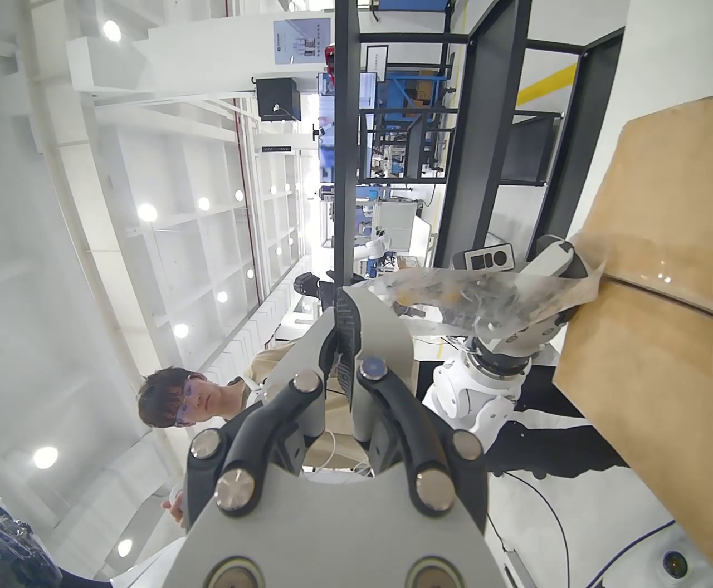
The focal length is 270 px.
- farther from viewpoint the spot at (308,86) vs the spot at (629,412): the spot at (308,86)
- range to the spot at (202,84): 2.62 metres
- nearer of the spot at (128,505) and the spot at (562,310): the spot at (562,310)
- lens-to-spot at (251,78) distance: 2.64 metres
- the spot at (562,310) ↔ the spot at (629,412) distance: 0.09 metres
- distance from camera to the spot at (389,100): 2.56 metres
